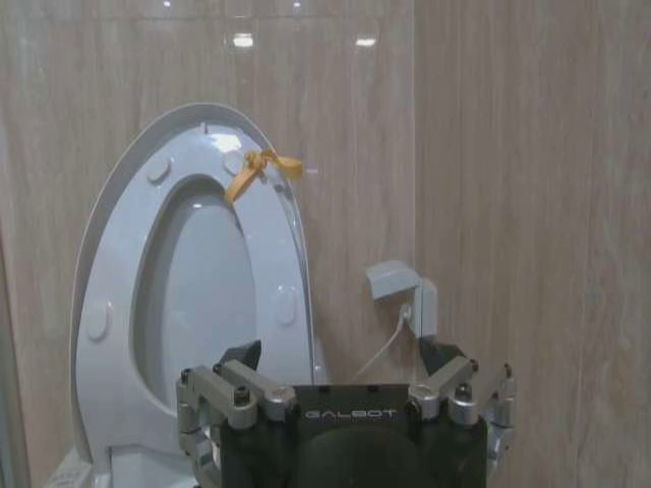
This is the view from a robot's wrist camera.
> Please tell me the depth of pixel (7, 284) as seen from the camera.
83.2 centimeters.
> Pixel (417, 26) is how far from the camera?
84.1 centimeters.
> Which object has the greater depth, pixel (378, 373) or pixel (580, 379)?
Pixel (378, 373).
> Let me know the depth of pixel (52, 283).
83.9 centimeters.
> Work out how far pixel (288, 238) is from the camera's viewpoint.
55.1 centimeters.
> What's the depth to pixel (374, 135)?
88.9 centimeters.
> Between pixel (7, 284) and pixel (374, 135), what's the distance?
98.8 centimeters.
